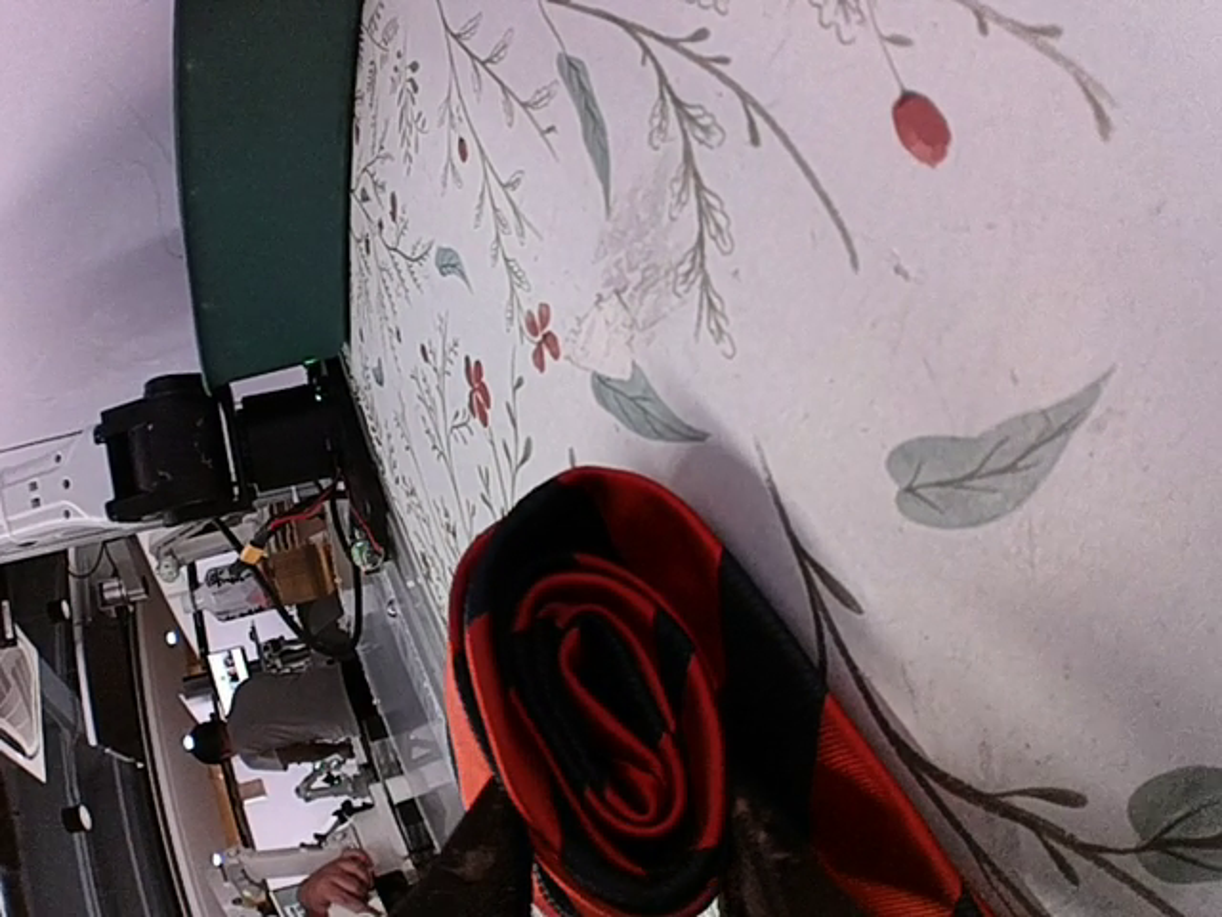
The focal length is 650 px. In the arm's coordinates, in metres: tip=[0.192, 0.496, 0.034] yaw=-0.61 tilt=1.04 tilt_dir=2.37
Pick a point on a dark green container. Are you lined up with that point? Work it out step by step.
Dark green container: pixel (264, 67)
Where the gripper would land if lowered vertically: (720, 741)
Offset right in the image ≈ -0.239 m
Offset up in the image ≈ 0.177 m
Image right, in the arm's axes = (cos(yaw), sin(yaw)) = (cos(-0.61), sin(-0.61)) = (0.820, -0.573)
Image up, in the arm's axes = (-sin(yaw), cos(yaw)) = (0.573, 0.820)
Move = offset right × image right + offset up × image up = -0.239 × (0.820, -0.573) + 0.177 × (0.573, 0.820) = (-0.095, 0.282) m
Goal = tip + move = (0.192, 0.496) + (-0.095, 0.282) = (0.097, 0.778) m
Distance to move = √((-0.095)² + 0.282²) = 0.298 m
Lined up (within 0.02 m)? 0.298 ≥ 0.02, so no
